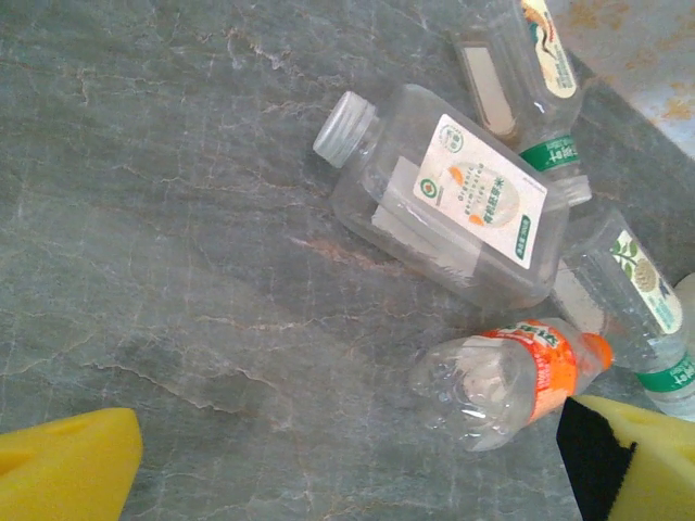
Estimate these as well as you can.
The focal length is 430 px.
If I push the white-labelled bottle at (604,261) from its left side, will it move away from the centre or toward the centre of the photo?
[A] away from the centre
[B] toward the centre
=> A
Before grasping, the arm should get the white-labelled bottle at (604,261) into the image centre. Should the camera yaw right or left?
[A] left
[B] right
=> B
